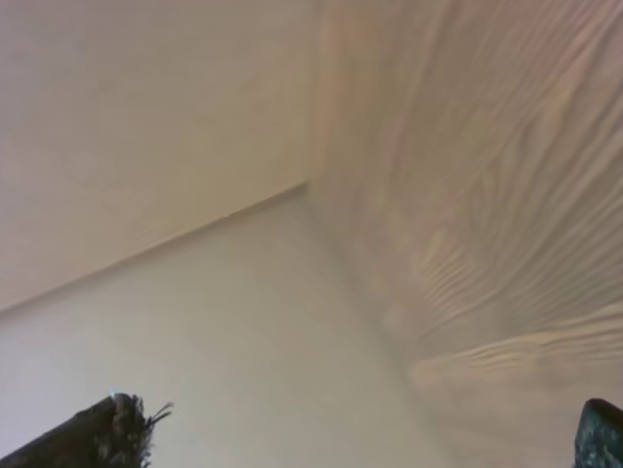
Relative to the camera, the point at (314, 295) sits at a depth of 36.3 inches.
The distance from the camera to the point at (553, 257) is 12.2 inches.
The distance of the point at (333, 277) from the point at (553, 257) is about 25.2 inches.
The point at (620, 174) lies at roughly 9.0 inches from the camera.
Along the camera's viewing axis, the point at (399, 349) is 33.2 inches out.
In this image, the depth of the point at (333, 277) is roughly 36.9 inches.
